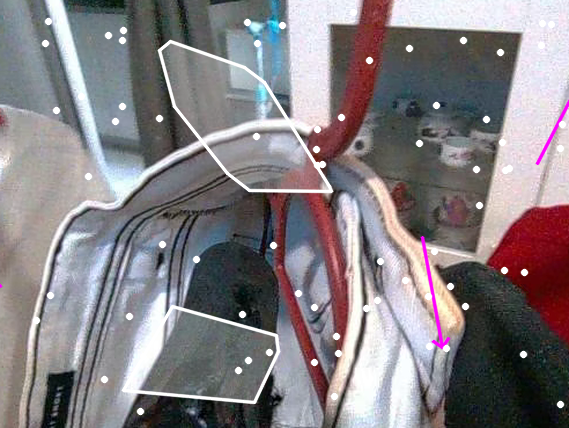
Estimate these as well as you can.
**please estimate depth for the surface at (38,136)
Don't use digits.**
Twenty-six centimetres.

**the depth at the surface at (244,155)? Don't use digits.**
Eleven centimetres.

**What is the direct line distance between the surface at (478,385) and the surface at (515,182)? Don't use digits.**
Fifty-nine centimetres.

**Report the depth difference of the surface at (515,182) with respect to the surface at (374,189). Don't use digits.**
Fifty centimetres.

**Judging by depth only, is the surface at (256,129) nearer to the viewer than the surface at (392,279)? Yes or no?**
No.

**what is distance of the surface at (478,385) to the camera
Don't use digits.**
Seven centimetres.

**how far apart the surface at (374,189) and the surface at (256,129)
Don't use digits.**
Three centimetres.

